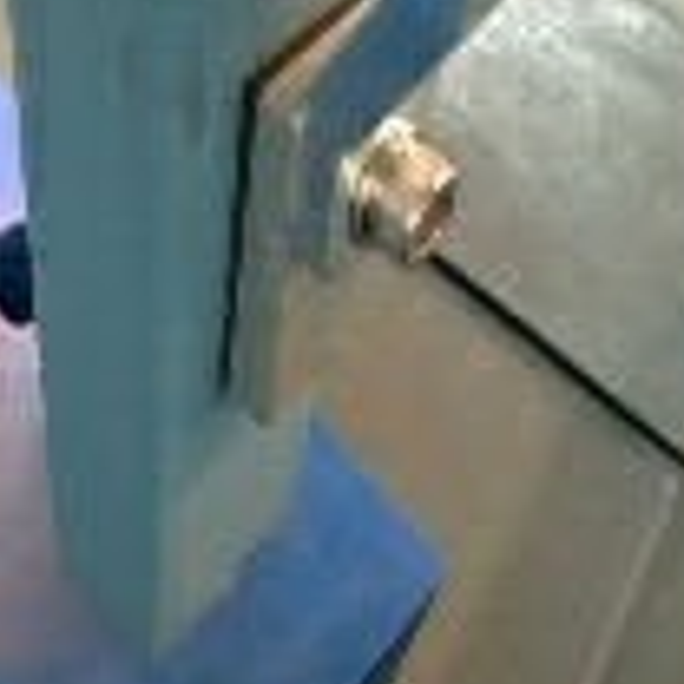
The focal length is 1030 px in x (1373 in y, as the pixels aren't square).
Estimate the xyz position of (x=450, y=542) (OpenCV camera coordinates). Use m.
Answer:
(0.031, 0.044, 0.311)

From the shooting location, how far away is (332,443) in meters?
0.248

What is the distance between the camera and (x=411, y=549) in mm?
238

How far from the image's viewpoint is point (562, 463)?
1.126ft

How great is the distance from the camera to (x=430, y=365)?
35.0 cm

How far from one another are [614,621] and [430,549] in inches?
3.81

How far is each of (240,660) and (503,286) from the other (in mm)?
189

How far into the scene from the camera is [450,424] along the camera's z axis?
13.28 inches

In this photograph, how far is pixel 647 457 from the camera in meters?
0.356

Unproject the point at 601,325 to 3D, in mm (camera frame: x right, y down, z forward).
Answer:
(83, -3, 363)

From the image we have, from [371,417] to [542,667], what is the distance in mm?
76

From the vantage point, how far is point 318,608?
221 millimetres

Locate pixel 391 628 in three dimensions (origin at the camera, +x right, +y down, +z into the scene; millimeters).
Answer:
(10, 46, 224)

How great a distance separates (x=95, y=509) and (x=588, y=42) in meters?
0.253

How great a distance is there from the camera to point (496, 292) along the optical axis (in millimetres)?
371

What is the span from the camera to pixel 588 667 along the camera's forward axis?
30.1 cm
